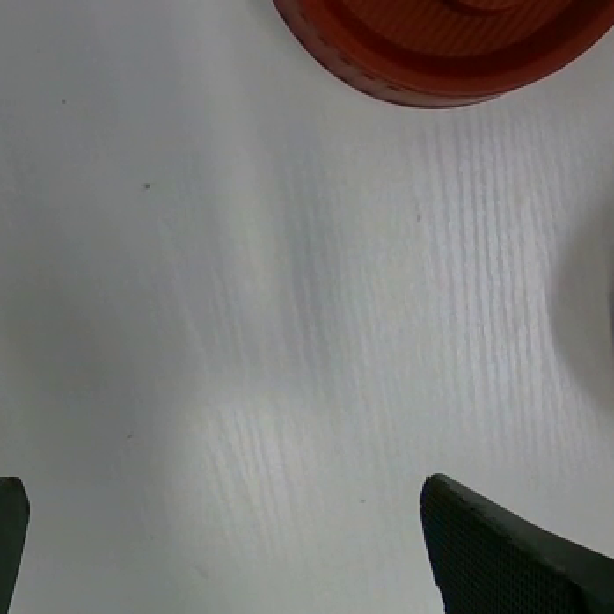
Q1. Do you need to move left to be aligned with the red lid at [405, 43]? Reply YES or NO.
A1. NO.

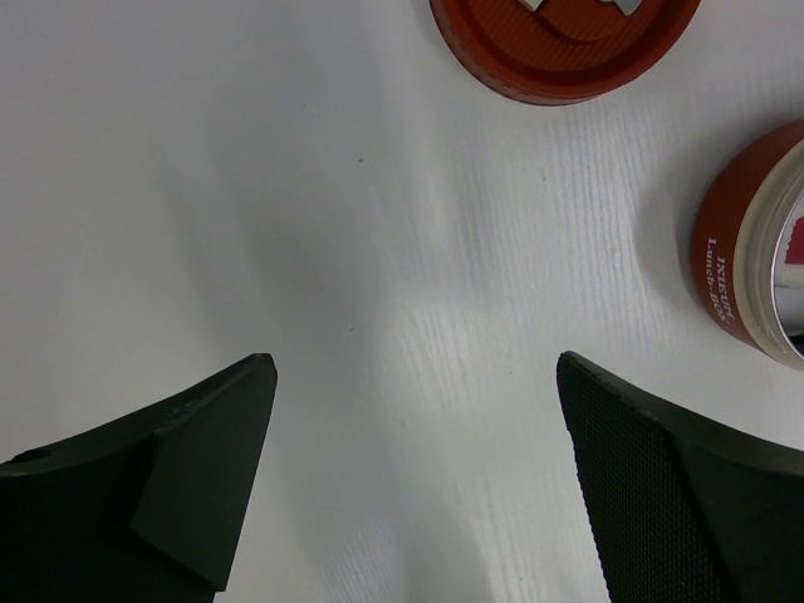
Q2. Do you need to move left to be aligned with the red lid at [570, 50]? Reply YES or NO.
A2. NO.

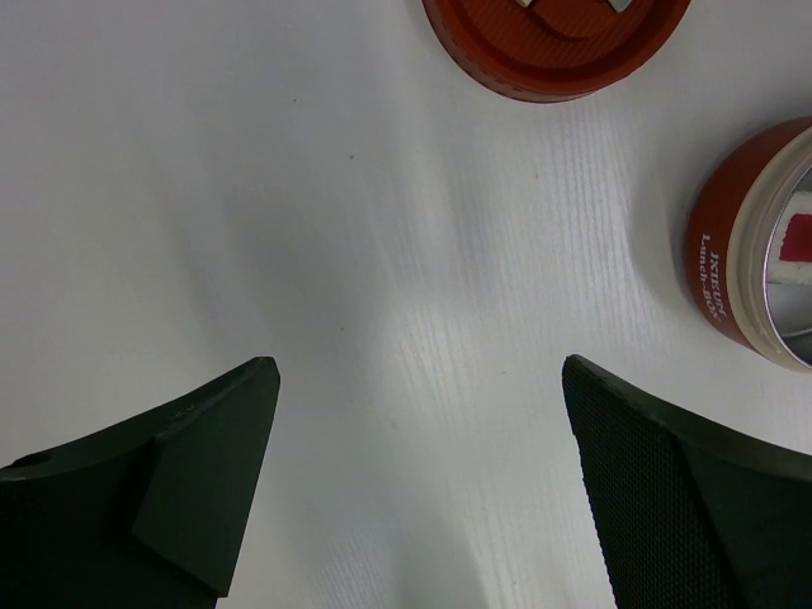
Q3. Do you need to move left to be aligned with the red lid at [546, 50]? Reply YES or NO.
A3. NO.

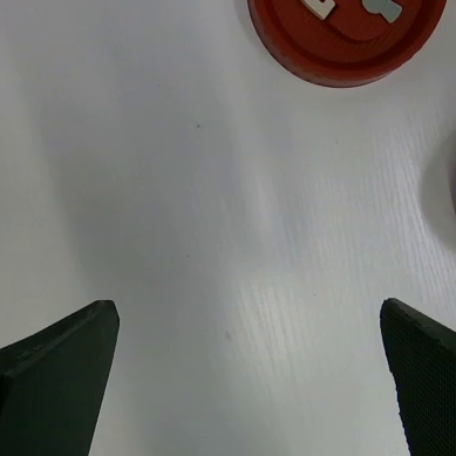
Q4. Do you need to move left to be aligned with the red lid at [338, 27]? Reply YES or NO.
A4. NO.

